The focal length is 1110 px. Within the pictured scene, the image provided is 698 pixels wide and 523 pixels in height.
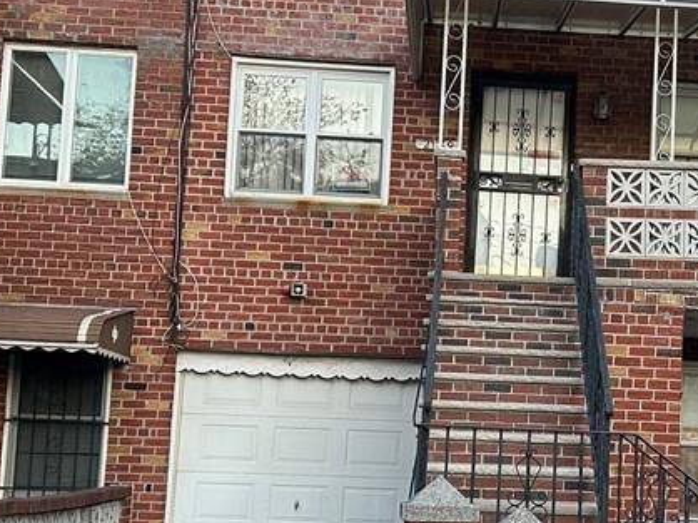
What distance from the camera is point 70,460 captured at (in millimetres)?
11415

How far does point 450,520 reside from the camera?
5383 mm

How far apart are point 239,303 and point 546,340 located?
339 centimetres

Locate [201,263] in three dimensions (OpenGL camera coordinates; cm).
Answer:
(-144, -2, -1158)

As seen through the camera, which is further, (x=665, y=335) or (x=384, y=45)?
(x=384, y=45)

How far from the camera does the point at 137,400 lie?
11397mm

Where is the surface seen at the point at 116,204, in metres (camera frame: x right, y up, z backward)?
(-2.28, 0.56, -11.73)

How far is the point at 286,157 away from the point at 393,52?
1.55 m

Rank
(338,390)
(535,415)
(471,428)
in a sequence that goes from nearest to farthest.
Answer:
(471,428), (535,415), (338,390)

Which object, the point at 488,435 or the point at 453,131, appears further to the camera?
the point at 453,131

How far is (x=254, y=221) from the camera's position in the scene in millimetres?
11606

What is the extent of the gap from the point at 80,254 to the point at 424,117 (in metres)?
3.69

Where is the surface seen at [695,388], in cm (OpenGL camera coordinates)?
(355, -130, -1101)

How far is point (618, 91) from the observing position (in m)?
11.3

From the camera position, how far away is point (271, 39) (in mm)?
11807

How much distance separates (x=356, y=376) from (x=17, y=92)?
4458 millimetres

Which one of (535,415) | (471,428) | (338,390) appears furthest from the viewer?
(338,390)

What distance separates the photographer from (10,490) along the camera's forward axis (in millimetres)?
11376

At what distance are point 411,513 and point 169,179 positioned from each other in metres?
6.91

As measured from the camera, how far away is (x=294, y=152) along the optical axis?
11.7m

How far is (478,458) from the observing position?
8.23m

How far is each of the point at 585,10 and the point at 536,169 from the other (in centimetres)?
175

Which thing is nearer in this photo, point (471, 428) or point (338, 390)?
point (471, 428)
